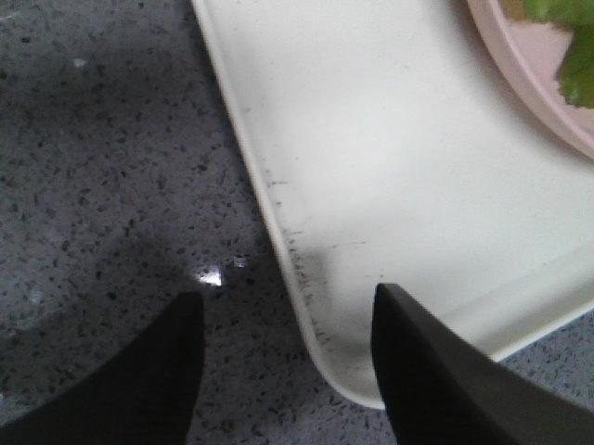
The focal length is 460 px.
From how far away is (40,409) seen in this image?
0.067 m

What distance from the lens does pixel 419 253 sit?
163 millimetres

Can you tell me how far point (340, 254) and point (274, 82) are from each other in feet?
0.198

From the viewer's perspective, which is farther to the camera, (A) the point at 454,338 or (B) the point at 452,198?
(B) the point at 452,198

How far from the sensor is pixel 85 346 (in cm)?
13.0

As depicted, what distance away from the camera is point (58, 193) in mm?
130

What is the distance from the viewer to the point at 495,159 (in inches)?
6.80

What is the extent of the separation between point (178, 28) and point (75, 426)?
115 millimetres

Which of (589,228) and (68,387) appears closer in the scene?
(68,387)

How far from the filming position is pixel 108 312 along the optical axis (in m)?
0.132

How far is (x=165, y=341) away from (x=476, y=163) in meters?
0.131

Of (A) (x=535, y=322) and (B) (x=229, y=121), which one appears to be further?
(A) (x=535, y=322)

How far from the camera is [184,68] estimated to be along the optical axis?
14.1cm

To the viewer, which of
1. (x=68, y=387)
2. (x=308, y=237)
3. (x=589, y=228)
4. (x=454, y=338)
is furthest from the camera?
(x=589, y=228)

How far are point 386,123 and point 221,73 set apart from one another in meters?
0.060

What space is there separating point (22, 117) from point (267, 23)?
77mm

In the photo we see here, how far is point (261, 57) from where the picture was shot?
0.479 ft

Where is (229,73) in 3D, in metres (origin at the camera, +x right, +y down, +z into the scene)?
(-0.017, -0.040, 0.142)

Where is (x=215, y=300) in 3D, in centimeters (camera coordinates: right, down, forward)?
(-2.1, 3.0, 14.1)

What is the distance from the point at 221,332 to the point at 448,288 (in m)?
0.082

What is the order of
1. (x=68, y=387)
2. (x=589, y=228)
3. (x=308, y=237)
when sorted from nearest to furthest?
(x=68, y=387) < (x=308, y=237) < (x=589, y=228)

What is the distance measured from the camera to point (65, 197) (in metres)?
0.130

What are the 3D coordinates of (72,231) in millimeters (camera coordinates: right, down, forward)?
(-60, 8, 131)
